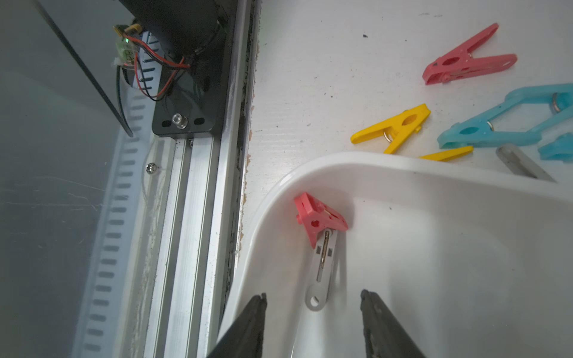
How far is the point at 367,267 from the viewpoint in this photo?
5.43 inches

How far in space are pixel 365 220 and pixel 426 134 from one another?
0.242 ft

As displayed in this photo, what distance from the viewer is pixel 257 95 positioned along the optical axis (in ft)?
0.609

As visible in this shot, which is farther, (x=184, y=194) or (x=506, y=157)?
(x=184, y=194)

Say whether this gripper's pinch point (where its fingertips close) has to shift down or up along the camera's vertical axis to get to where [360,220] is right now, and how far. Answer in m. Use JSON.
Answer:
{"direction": "up", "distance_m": 0.027}

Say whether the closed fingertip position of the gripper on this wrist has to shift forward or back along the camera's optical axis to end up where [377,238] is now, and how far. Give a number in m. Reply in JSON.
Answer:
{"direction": "forward", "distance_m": 0.045}

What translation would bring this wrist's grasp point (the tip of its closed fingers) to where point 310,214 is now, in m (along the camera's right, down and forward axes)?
(0.004, -0.035, 0.020)

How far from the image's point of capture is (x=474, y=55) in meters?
0.150

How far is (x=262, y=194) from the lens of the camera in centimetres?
16.9

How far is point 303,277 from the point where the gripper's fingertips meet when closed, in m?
0.048

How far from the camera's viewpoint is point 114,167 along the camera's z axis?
204mm

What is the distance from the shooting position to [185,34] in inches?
6.68

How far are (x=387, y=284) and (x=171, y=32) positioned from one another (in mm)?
244

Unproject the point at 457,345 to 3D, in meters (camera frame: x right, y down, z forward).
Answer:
(0.099, 0.092, 0.123)

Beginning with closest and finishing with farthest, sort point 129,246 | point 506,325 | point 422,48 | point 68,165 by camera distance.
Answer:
point 506,325
point 422,48
point 129,246
point 68,165

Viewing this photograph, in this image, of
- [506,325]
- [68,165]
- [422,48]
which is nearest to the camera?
[506,325]

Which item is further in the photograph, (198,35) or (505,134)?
(198,35)

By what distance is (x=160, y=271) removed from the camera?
0.575 ft

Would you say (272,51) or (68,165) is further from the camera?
(68,165)

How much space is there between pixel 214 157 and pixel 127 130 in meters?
0.101

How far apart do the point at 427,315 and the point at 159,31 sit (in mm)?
277

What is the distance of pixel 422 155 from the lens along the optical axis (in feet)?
0.474

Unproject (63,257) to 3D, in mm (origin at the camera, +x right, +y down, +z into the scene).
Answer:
(-226, 67, 195)

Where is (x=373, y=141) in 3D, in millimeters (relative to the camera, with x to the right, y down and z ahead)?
(60, -30, 154)

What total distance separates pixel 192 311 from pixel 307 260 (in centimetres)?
10.5

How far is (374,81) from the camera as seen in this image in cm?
16.3

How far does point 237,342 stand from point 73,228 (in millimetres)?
243
